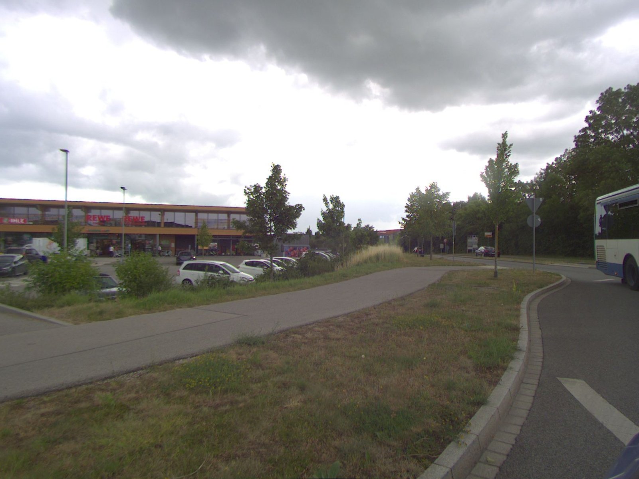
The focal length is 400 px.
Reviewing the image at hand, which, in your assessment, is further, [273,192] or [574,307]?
[273,192]

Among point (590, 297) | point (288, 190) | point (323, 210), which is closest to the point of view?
point (590, 297)

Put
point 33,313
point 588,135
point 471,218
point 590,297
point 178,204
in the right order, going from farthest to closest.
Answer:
point 471,218 > point 178,204 > point 588,135 > point 590,297 > point 33,313

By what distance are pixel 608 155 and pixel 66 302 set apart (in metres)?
38.4

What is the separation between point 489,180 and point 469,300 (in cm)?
766

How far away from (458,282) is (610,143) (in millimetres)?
32360

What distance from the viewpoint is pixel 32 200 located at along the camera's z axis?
60.3 meters

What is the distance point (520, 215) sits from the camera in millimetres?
50996

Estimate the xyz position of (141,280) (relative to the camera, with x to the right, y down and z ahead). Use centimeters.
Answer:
(-483, 107, 1101)

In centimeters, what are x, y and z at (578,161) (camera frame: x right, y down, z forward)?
(2370, -688, 3538)

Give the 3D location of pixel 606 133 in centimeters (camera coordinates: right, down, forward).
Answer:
(2643, -940, 3544)

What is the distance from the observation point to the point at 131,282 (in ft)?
37.8

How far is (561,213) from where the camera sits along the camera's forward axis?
145 ft

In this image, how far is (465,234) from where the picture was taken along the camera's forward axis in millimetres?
77768

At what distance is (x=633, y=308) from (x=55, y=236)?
31.1 metres

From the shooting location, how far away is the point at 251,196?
60.2ft

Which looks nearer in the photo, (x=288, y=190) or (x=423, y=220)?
(x=288, y=190)

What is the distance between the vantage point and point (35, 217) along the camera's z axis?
62.5 metres

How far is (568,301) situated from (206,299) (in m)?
8.52

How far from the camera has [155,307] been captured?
819cm

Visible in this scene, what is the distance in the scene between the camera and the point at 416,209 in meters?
31.7

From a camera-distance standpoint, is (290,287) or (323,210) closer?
(290,287)

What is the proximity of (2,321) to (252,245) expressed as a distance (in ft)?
38.8
